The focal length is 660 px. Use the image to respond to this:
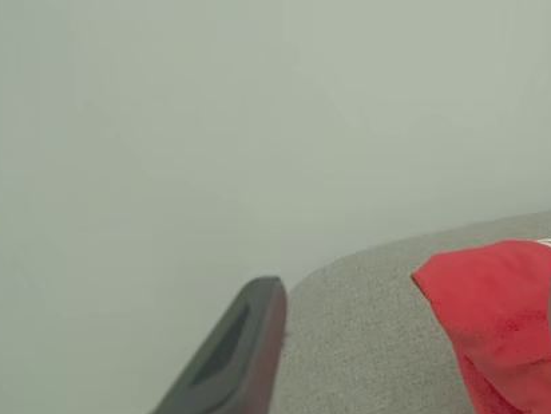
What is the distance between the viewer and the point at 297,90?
0.532m

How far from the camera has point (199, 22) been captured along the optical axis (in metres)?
0.516

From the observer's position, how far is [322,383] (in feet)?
1.083

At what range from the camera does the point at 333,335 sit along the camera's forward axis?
1.175ft

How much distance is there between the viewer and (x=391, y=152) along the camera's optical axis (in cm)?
54.9

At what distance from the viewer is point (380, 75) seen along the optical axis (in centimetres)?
52.3

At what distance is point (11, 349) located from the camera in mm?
640

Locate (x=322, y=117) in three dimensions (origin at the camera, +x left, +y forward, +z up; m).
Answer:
(-0.038, 0.540, 0.072)

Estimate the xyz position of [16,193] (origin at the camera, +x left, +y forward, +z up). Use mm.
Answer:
(199, 570, 10)

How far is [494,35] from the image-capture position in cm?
50.5

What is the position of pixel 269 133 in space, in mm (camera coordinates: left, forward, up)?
(4, 546, 59)

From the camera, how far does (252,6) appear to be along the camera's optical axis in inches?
20.03
